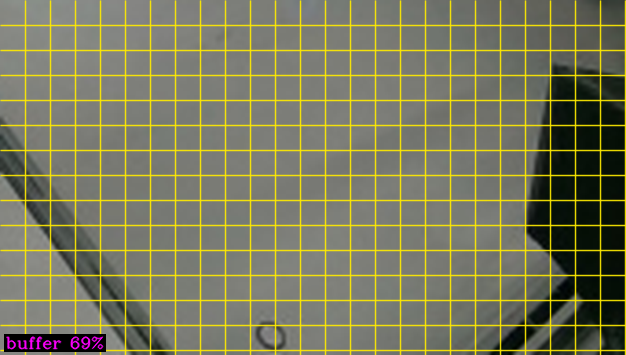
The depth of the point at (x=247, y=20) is 0.15 metres.
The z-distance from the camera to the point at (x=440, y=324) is 0.13 metres.
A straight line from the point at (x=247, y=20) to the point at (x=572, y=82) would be 0.07 metres long.
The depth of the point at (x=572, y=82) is 0.09 metres.
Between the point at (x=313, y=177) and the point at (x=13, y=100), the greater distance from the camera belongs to the point at (x=313, y=177).
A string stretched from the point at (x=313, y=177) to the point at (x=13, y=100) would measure 0.05 metres.
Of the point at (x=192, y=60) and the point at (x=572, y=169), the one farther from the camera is the point at (x=192, y=60).
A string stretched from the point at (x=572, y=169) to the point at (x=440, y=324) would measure 0.05 metres.
